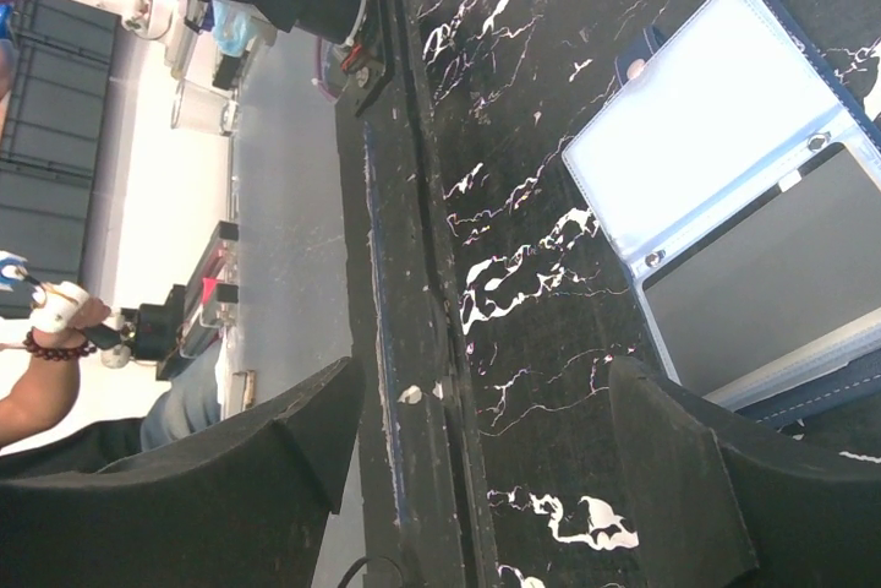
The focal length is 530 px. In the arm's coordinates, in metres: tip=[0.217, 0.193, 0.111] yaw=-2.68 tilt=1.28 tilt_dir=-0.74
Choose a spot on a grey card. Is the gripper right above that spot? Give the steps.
Grey card: pixel (793, 282)
Going straight down, the gripper lands at: (680, 383)
Offset right in the image ≈ 0.053 m
Offset up in the image ≈ 0.028 m
Image right, in the arm's axes = (cos(yaw), sin(yaw)) = (cos(-2.68), sin(-2.68)) = (-0.895, -0.445)
Image up, in the arm's axes = (-sin(yaw), cos(yaw)) = (0.445, -0.895)
Move = offset right × image right + offset up × image up = 0.053 × (-0.895, -0.445) + 0.028 × (0.445, -0.895) = (-0.035, -0.049) m
Goal = tip + move = (0.217, 0.193) + (-0.035, -0.049) = (0.182, 0.144) m
Length of the move = √((-0.035)² + (-0.049)²) = 0.060 m
Lined up (within 0.02 m)? 0.060 ≥ 0.02, so no
